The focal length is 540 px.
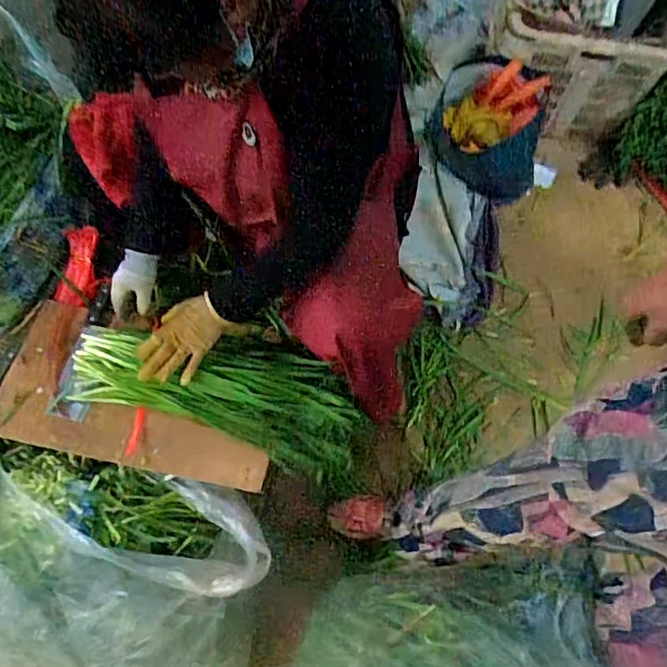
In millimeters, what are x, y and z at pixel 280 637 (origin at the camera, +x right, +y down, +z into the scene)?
(-101, 576, 1025)

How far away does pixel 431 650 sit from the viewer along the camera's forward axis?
64.4 cm

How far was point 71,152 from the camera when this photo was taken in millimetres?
981

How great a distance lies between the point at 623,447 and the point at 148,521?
76.0 centimetres

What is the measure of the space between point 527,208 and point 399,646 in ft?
3.999

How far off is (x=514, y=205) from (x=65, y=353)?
118.4cm

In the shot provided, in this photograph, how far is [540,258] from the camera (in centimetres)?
157.4

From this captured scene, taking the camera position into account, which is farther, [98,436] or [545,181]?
[545,181]

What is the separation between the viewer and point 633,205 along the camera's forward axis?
157.5cm

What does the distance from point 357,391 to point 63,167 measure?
2.529ft

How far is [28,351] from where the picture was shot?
0.983 meters

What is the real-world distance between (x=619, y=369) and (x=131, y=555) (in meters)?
1.275

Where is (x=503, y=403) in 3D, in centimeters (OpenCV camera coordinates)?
(43.1, 17.8, 137.7)

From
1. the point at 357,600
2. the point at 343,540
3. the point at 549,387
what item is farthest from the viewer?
the point at 549,387

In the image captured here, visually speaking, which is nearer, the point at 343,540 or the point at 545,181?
the point at 343,540

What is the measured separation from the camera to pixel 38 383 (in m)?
0.970

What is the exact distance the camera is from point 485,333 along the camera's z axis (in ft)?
4.780

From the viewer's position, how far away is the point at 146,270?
947 millimetres

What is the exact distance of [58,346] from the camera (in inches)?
39.66

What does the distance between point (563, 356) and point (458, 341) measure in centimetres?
30.8

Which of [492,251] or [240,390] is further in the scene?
[492,251]

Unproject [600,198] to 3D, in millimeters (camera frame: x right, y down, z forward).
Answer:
(765, -387, 1552)

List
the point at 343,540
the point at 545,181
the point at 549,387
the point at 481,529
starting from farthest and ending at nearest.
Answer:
the point at 545,181, the point at 549,387, the point at 343,540, the point at 481,529
